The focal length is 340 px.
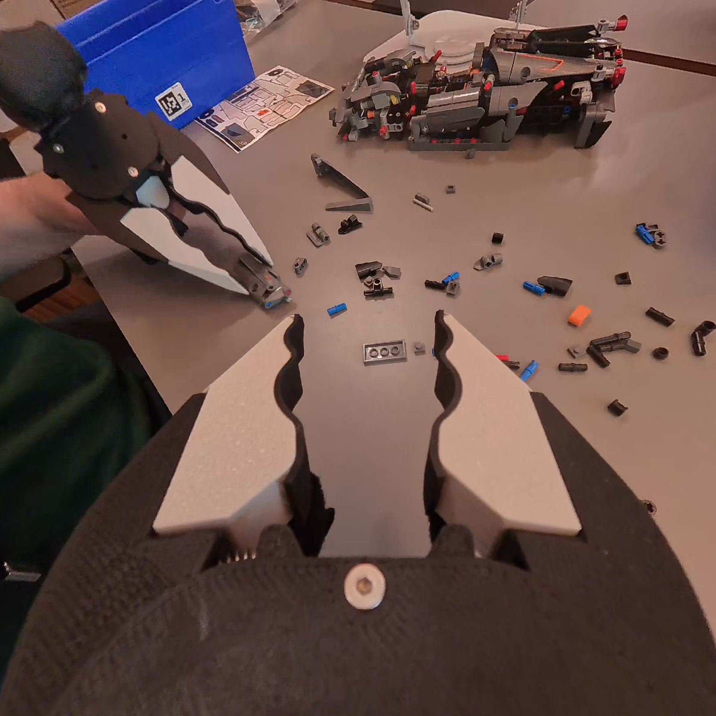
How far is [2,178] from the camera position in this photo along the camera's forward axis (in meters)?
0.959

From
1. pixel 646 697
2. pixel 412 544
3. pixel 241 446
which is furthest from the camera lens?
pixel 412 544

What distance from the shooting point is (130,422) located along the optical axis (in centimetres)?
29.0

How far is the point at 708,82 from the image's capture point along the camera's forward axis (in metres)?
0.317

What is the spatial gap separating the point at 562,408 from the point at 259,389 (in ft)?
0.653

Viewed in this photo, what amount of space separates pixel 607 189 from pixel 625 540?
0.331 meters

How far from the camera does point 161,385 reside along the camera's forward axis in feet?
0.949

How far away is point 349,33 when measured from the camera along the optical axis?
528mm

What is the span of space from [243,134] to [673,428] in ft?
1.757

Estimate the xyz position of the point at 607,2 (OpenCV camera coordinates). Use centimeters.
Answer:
(32.0, -45.5, 41.8)

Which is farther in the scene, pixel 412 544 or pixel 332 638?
pixel 412 544

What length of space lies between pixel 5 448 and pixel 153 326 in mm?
139

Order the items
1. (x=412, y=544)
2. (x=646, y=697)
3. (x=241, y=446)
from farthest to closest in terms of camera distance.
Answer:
(x=412, y=544) → (x=241, y=446) → (x=646, y=697)

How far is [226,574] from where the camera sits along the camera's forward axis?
2.04 inches

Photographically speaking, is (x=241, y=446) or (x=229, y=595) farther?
(x=241, y=446)

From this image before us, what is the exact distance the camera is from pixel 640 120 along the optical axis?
0.313 meters

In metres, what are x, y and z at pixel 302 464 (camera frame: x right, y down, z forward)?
(-0.012, 0.023, 0.074)

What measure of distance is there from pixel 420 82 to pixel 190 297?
1.032 ft

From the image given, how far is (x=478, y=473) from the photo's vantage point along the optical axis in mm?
70

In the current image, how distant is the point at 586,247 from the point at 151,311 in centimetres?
38.5

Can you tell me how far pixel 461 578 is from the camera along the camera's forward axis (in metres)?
0.051

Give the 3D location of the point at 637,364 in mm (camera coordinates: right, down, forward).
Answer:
(180, 5, 216)
